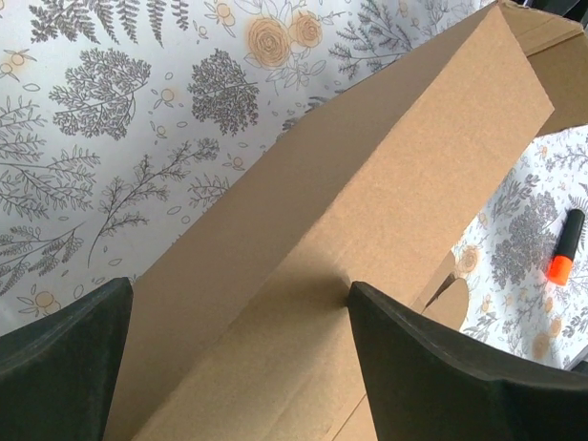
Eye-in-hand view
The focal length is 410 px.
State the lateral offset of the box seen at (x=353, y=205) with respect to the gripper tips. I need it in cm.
right: 4.1 cm
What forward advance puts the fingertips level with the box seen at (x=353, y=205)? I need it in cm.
2.2 cm
